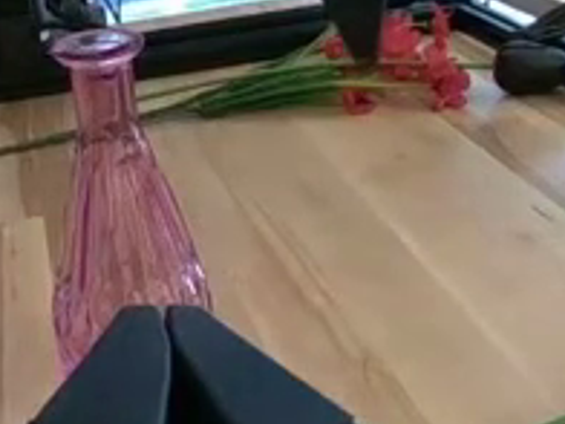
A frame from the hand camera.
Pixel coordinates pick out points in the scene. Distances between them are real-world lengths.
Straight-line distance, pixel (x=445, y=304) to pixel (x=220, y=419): 38 centimetres.
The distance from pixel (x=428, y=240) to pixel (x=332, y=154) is 12 centimetres.
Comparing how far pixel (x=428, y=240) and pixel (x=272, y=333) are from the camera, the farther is pixel (x=428, y=240).
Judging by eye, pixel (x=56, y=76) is 75 centimetres from the camera.
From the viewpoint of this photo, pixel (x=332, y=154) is 60 centimetres away.
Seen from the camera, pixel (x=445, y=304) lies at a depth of 45 centimetres.
